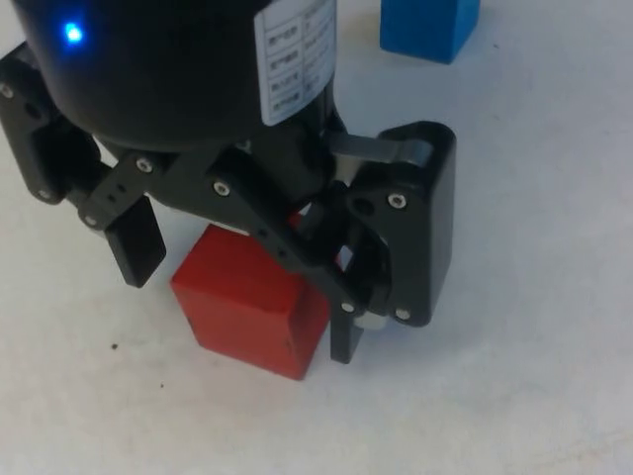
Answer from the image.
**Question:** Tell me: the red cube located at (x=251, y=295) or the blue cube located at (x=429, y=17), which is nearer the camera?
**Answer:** the red cube

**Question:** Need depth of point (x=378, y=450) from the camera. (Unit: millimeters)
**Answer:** 230 millimetres

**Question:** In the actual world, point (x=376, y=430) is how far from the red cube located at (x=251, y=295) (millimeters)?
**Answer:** 74 millimetres

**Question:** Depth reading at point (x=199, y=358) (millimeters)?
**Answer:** 261 millimetres

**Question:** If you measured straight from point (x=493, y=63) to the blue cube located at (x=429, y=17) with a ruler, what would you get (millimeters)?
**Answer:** 50 millimetres

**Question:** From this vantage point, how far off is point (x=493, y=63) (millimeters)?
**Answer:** 379 millimetres

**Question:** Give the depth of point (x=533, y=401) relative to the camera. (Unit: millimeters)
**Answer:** 237 millimetres

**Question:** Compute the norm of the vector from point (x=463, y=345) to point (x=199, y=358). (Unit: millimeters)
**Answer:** 113 millimetres

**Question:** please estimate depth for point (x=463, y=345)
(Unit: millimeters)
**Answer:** 254 millimetres

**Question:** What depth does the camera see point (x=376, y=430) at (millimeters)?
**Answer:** 234 millimetres

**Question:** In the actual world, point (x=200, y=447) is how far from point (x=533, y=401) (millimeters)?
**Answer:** 131 millimetres

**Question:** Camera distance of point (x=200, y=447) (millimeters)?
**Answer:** 236 millimetres

